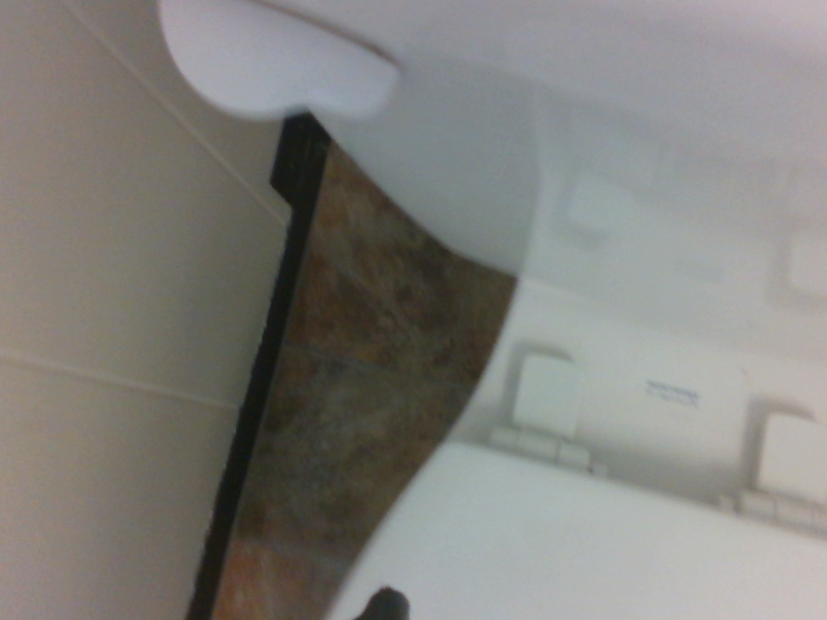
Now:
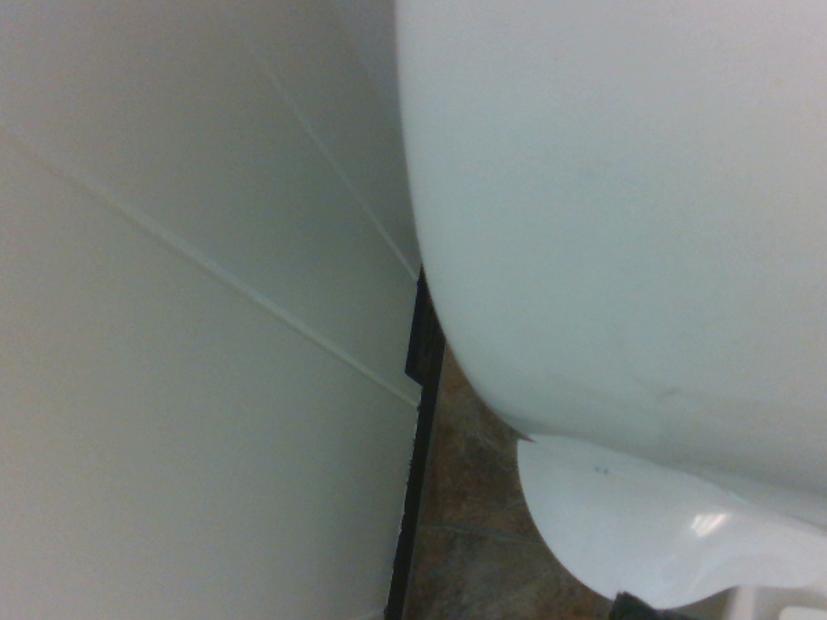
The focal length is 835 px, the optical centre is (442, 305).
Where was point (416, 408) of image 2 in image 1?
[283, 227]
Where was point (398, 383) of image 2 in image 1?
[261, 190]
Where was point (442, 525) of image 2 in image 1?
[308, 350]
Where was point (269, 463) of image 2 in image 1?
[95, 196]
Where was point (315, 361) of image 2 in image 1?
[153, 122]
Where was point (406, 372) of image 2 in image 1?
[272, 184]
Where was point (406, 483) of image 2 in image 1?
[271, 300]
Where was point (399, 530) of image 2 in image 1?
[260, 340]
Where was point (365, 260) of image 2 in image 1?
hidden
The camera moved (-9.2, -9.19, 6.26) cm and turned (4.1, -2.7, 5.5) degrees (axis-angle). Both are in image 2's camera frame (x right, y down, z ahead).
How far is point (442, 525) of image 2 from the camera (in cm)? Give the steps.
Same point in image 1: (308, 350)
Lens distortion: small
Corrected for the turn = (308, 350) rotated by (-4.1, 2.7, -5.5) degrees = (355, 421)
Disparity in y = 421 - 525 = -104 px
Pixels from centre = 421 - 305 = 116 px
Depth = (focal length × move down - pixels from centre × move ahead) / disparity = (835 × (-9.19) - 116 × 6.26) / (-104) = (-7673.65 - 726.16) / (-104) = -8399.81 / (-104) = 80.8 cm
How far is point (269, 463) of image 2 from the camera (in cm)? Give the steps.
Same point in image 1: (95, 196)
Lens distortion: small
Corrected for the turn = (95, 196) rotated by (-4.1, 2.7, -5.5) degrees = (136, 289)
Disparity in y = 289 - 463 = -174 px
Pixels from centre = 289 - 305 = -16 px
Depth = (focal length × move down - pixels from centre × move ahead) / disparity = (835 × (-9.19) - (-16) × 6.26) / (-174) = (-7673.65 - (-100.16)) / (-174) = -7573.49 / (-174) = 43.5 cm
